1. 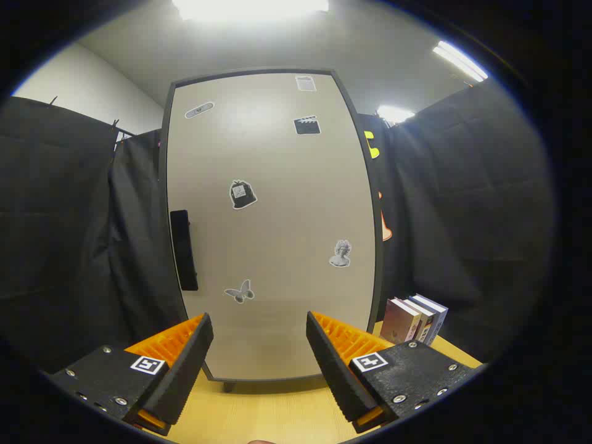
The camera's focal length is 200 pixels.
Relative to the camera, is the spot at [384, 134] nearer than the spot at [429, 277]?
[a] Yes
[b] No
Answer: [b] No
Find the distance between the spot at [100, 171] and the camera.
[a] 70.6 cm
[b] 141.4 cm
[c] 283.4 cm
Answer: [a] 70.6 cm
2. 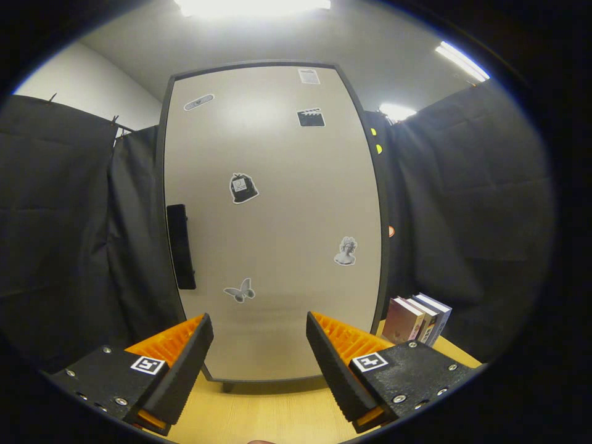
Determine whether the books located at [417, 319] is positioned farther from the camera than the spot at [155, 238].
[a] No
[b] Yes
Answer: [a] No
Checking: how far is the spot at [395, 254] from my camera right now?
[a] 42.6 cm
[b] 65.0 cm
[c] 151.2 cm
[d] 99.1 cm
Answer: [d] 99.1 cm
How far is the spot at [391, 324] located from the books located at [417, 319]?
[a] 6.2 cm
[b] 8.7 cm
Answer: [a] 6.2 cm
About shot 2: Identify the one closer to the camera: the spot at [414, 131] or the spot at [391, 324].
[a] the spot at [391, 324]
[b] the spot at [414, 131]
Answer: [a] the spot at [391, 324]
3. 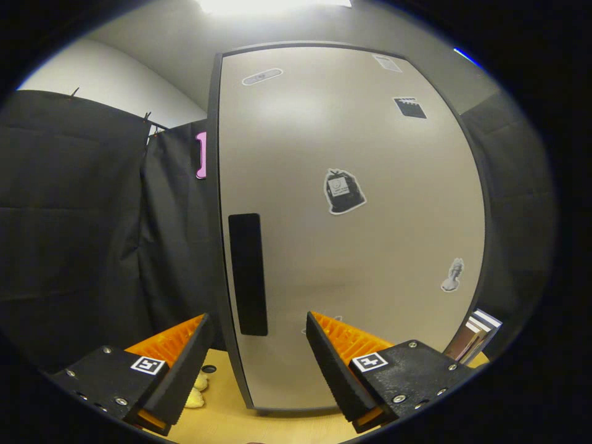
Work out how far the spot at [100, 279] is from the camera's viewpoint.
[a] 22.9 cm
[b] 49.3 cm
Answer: [b] 49.3 cm
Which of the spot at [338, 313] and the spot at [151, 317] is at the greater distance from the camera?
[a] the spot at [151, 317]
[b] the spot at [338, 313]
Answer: [a] the spot at [151, 317]
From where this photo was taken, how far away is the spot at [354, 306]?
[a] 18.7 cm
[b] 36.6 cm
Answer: [a] 18.7 cm
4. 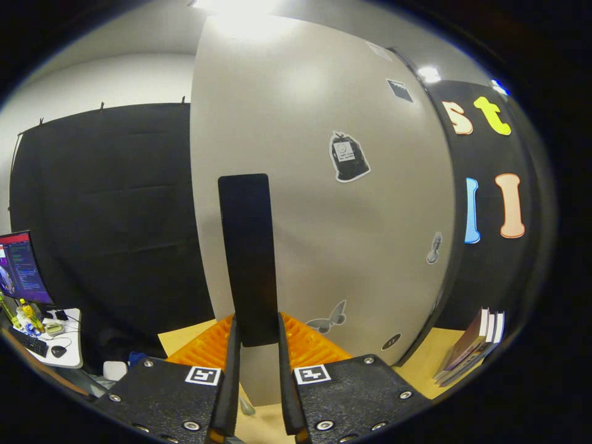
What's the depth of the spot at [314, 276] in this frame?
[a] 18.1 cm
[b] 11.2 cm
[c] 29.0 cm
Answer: [a] 18.1 cm
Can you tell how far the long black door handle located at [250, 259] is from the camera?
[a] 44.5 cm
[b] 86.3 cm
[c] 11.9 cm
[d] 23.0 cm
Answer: [c] 11.9 cm
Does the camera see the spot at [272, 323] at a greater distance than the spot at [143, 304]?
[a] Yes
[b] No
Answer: [b] No
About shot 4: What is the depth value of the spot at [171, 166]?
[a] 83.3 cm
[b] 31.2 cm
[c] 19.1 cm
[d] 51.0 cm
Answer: [a] 83.3 cm
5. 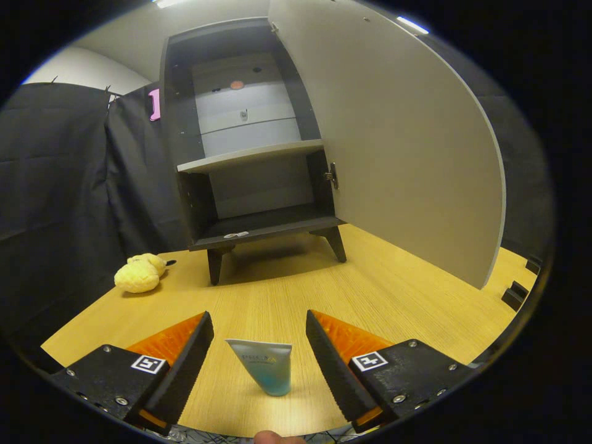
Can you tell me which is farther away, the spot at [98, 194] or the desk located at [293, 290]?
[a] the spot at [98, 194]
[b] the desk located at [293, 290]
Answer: [a] the spot at [98, 194]
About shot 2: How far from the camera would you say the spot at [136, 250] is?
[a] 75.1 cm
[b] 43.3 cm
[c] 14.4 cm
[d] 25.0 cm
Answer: [a] 75.1 cm
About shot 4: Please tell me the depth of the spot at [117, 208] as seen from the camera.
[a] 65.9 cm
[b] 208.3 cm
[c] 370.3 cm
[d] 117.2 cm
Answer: [a] 65.9 cm
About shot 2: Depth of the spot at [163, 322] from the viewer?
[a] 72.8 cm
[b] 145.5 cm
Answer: [a] 72.8 cm
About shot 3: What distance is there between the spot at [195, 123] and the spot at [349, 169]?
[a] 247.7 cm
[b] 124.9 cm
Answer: [b] 124.9 cm
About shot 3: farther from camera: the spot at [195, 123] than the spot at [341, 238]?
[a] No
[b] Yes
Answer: [b] Yes
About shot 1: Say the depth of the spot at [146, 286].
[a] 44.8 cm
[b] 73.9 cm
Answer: [b] 73.9 cm
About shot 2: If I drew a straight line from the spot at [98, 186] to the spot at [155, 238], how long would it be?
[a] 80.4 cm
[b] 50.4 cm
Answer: [b] 50.4 cm
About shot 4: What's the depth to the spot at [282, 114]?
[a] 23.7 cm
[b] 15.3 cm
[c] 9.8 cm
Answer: [b] 15.3 cm
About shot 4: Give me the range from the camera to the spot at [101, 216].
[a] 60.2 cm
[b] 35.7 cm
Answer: [a] 60.2 cm
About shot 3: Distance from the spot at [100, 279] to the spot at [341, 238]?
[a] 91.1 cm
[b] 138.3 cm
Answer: [a] 91.1 cm
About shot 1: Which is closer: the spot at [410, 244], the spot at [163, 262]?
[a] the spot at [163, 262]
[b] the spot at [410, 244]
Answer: [a] the spot at [163, 262]
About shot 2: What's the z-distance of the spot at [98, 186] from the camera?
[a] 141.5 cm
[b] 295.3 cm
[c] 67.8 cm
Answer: [c] 67.8 cm
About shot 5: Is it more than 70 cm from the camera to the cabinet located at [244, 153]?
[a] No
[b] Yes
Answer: [a] No
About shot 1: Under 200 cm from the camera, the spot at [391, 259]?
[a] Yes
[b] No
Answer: [a] Yes
